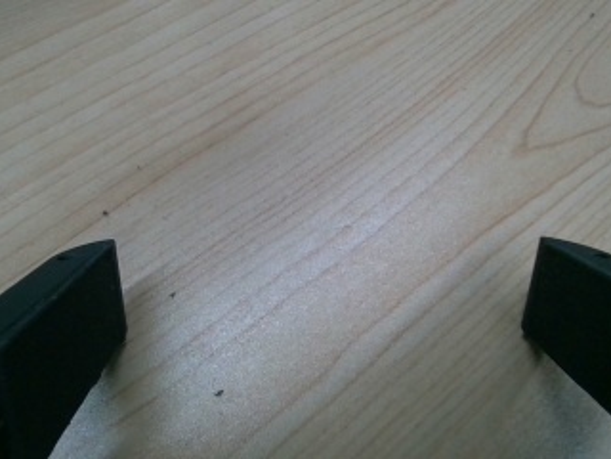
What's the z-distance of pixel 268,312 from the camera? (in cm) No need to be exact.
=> 9 cm
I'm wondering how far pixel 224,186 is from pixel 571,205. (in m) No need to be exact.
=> 0.09 m
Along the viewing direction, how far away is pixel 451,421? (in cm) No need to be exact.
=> 9 cm
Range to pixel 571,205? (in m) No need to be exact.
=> 0.11 m
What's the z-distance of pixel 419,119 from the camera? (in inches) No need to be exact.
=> 5 in
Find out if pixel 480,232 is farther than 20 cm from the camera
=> no
